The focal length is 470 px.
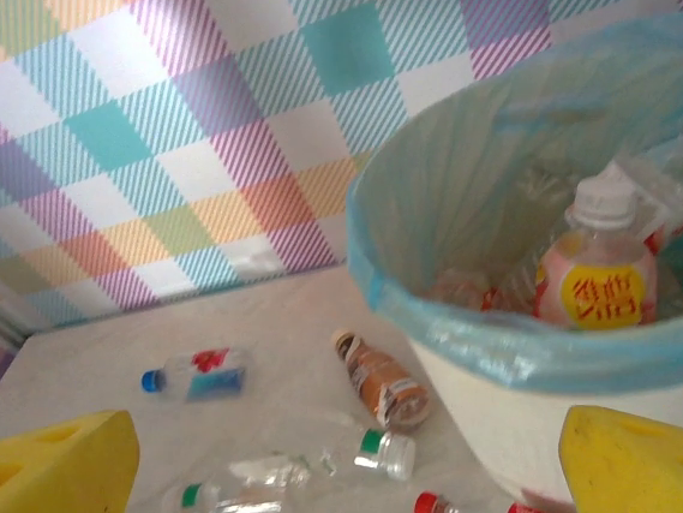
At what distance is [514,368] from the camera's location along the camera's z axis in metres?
0.21

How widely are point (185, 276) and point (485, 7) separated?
612mm

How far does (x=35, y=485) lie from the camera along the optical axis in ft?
0.21

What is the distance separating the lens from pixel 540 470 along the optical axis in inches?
12.75

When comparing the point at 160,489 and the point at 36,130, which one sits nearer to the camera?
the point at 160,489

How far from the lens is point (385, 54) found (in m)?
0.55

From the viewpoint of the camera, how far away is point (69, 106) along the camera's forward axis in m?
0.61

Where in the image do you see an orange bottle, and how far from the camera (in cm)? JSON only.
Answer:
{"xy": [594, 280], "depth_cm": 25.9}

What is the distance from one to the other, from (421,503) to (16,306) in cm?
86.4

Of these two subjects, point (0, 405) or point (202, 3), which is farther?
point (0, 405)

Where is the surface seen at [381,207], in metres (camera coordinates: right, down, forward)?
(0.029, -0.036, 0.345)

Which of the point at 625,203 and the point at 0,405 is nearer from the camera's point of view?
the point at 625,203

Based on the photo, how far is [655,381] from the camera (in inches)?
7.39

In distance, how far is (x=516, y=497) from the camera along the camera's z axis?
0.42 metres

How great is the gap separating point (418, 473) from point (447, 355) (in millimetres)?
303

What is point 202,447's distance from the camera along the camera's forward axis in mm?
591

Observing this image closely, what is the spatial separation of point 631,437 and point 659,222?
0.847 ft

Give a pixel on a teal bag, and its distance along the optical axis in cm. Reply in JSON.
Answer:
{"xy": [490, 327], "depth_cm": 21.2}

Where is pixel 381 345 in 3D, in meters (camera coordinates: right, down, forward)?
(0.051, 0.114, 0.606)
